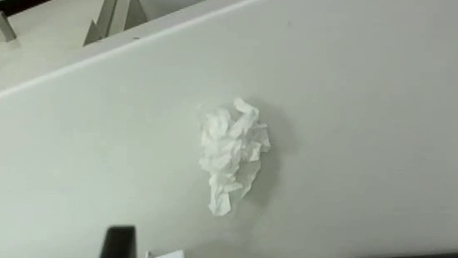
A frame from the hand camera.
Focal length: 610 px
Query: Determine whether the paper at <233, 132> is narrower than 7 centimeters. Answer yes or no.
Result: yes
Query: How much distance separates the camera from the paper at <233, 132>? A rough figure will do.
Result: Looks like 0.44 meters.
